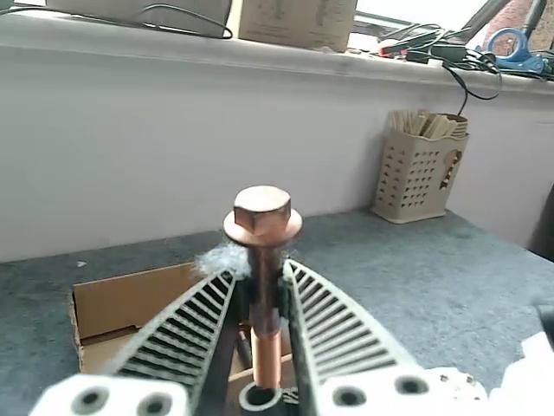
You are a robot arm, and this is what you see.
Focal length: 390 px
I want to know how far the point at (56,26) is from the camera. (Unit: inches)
Estimated at 14.4 inches.
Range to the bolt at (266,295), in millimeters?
Looks like 125 millimeters.
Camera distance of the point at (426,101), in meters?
Around 0.709 meters.
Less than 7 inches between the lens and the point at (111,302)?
No.
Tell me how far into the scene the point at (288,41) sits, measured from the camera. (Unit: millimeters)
536 millimeters or so.
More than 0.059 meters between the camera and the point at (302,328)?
Yes.
